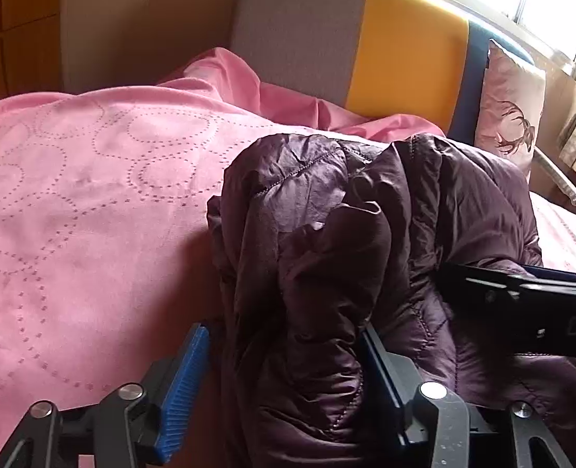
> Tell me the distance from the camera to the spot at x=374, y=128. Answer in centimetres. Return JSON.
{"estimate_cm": 85.5}
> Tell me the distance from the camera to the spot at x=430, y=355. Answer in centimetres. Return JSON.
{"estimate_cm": 10.8}
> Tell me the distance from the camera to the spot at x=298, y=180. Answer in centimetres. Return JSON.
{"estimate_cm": 14.4}
